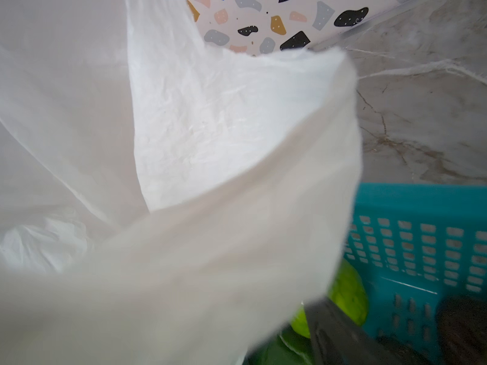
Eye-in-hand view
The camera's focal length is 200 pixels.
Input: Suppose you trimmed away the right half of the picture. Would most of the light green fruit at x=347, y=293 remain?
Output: no
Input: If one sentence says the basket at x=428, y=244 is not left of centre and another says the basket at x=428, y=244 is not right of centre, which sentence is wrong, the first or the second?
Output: the second
